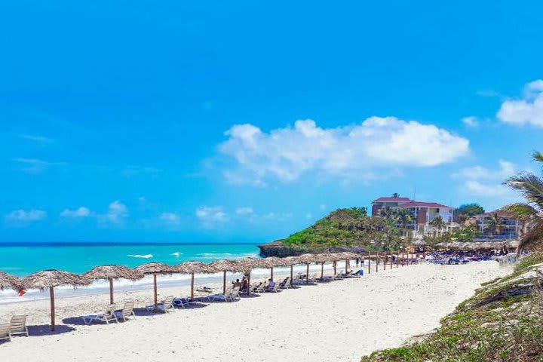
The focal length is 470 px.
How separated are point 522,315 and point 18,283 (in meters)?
12.3

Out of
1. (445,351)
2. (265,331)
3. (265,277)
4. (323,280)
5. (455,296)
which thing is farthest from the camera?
(265,277)

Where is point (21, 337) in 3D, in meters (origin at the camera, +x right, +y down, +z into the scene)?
(-6.60, 4.13, 12.41)

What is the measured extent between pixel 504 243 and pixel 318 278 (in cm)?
3571

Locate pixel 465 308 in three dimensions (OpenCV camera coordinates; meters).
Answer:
(5.36, 3.53, 12.98)

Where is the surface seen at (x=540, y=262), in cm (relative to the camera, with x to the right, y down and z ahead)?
(1021, 311, 1788)

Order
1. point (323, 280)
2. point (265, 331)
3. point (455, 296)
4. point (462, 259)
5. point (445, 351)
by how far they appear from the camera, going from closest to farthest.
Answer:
1. point (445, 351)
2. point (265, 331)
3. point (455, 296)
4. point (323, 280)
5. point (462, 259)

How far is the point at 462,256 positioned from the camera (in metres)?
53.5

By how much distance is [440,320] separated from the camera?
12.8m

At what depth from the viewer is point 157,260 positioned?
75812 mm

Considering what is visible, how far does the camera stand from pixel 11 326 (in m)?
12.5

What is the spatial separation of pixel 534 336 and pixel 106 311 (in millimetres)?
12363

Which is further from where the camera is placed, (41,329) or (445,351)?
(41,329)

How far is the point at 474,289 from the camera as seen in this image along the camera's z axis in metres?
20.7

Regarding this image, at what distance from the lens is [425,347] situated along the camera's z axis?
7.27m

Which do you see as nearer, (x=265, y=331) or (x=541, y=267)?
(x=265, y=331)

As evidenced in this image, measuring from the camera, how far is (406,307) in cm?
1714

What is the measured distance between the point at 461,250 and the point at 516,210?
53403mm

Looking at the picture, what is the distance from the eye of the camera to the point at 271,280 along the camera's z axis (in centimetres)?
2316

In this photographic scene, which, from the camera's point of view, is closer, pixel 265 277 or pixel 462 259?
pixel 265 277

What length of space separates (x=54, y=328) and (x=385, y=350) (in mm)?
9887

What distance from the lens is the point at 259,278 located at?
3384 centimetres

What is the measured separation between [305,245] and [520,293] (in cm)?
6671
